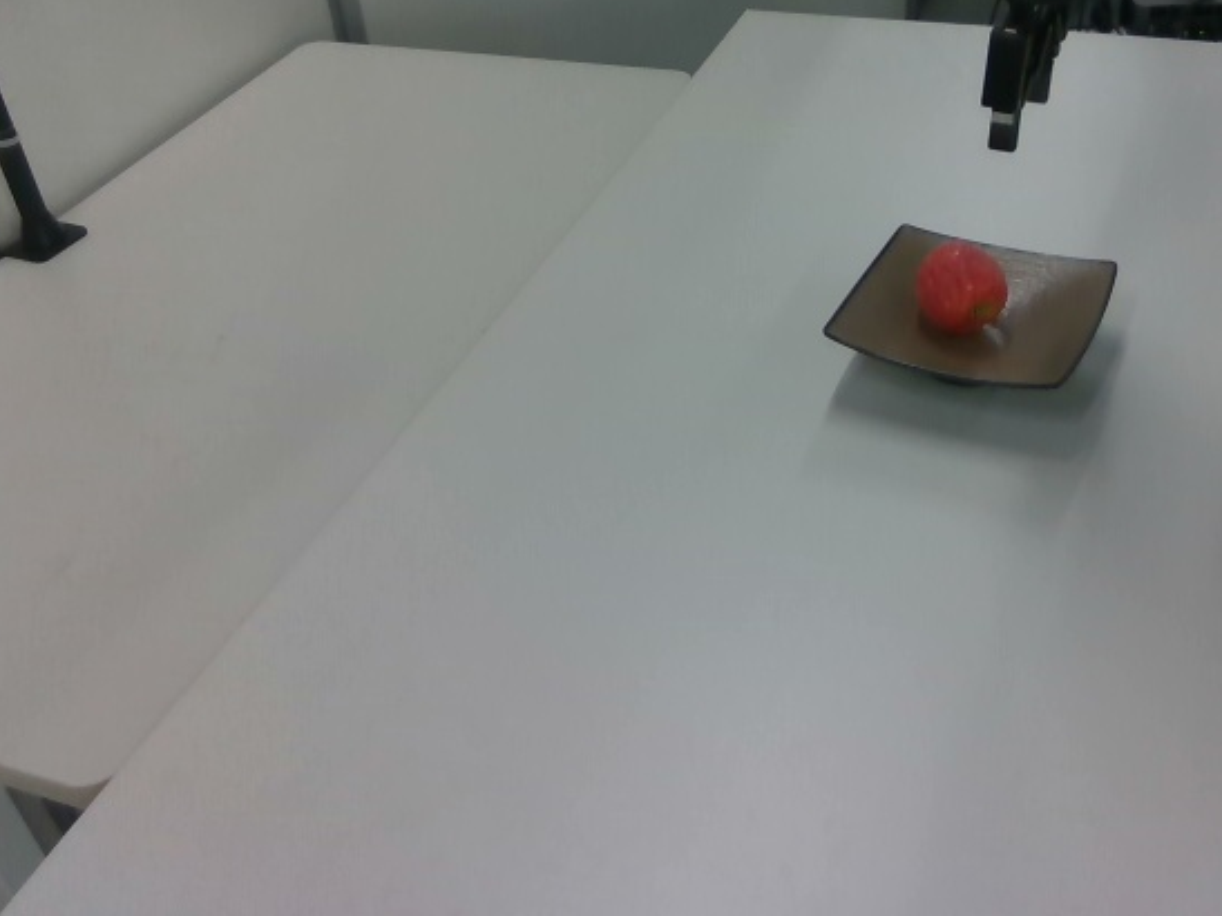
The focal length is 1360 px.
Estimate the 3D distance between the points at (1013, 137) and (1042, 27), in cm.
8.4
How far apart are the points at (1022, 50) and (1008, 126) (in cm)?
6.9
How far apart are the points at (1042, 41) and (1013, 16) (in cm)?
3.3
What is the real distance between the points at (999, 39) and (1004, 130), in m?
0.079
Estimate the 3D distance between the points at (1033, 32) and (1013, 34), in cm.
2.8
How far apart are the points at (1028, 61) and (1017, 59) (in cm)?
4.9
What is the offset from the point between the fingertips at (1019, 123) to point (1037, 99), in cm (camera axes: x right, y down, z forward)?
2.2, -2.5, 2.7
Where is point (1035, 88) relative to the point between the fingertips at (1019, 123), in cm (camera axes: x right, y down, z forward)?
1.9, -3.4, 2.3
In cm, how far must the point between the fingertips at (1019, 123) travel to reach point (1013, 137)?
5.2
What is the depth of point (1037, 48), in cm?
102.8
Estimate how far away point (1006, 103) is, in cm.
101.5
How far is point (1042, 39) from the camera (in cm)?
102.7
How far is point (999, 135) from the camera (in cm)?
105.1
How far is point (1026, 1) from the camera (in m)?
1.002
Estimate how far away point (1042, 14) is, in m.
1.023
